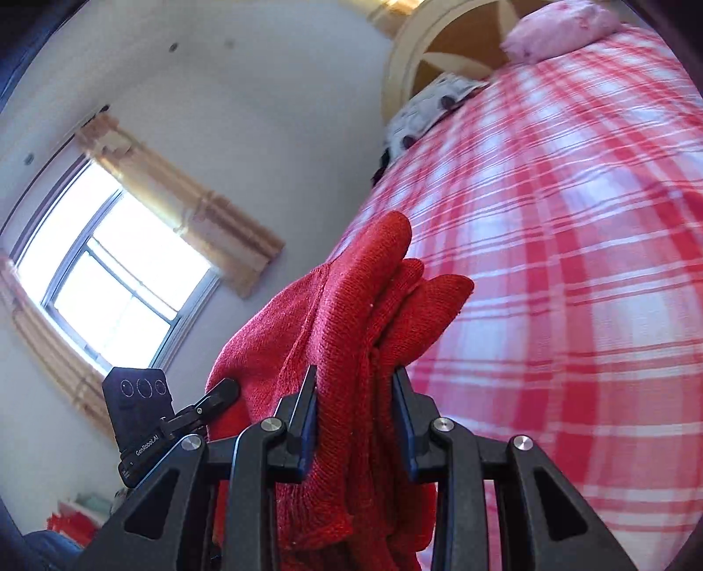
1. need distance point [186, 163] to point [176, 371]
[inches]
54.0 in.
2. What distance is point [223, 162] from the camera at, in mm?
1538 mm.
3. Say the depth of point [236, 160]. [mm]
1581 mm.
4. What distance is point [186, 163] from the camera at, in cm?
141.0 cm.
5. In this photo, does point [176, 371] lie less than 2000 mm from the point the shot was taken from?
Yes.
